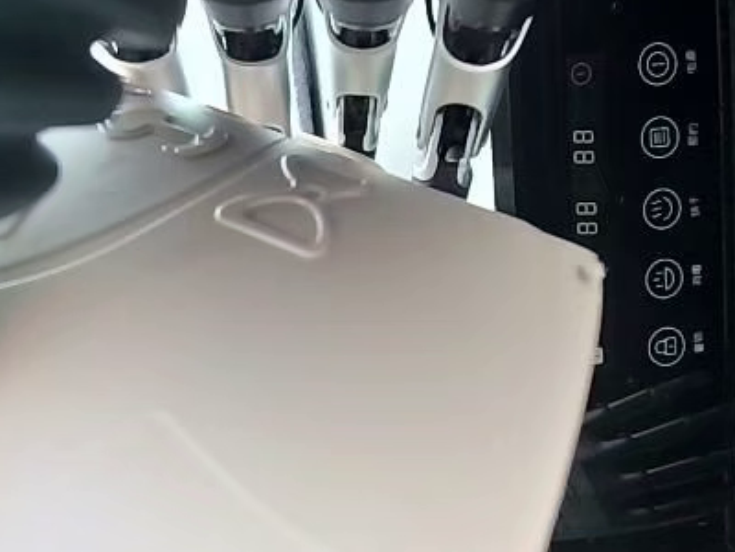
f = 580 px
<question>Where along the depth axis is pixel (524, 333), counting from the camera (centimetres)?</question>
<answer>9.1</answer>
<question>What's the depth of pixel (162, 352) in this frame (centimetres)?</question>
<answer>7.8</answer>
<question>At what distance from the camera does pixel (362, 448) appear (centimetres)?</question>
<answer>7.8</answer>
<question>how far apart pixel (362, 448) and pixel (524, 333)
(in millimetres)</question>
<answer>31</answer>
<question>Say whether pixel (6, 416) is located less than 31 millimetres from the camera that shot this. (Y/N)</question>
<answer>N</answer>
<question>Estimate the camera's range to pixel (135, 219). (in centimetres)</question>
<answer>8.6</answer>
